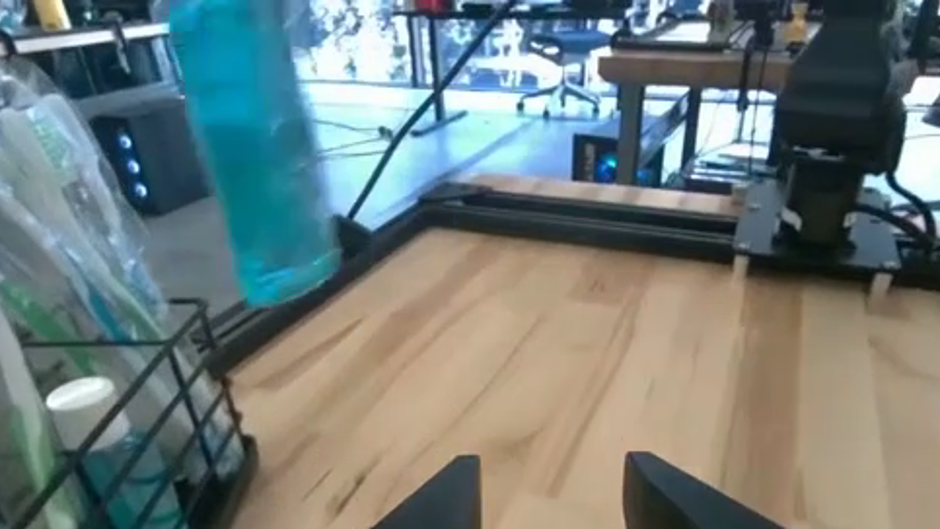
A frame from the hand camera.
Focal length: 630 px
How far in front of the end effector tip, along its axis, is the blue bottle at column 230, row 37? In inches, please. around 1.4 inches
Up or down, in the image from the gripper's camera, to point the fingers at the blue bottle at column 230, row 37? up
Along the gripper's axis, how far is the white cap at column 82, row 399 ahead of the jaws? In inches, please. around 4.4 inches
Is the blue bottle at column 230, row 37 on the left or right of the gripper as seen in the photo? left
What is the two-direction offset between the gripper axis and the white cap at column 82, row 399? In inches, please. left by 6.4 inches / down by 1.5 inches
